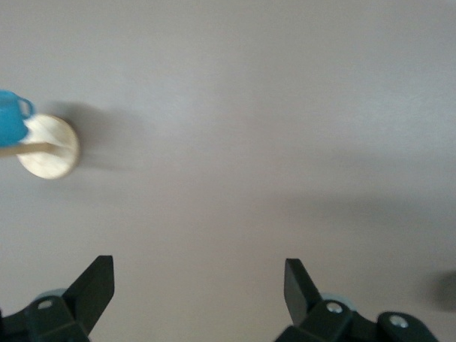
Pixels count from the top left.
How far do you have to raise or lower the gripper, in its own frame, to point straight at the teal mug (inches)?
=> up by 4.6 inches
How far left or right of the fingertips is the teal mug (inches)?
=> left by 12.7 inches
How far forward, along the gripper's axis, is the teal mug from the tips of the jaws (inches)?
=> 11.4 inches
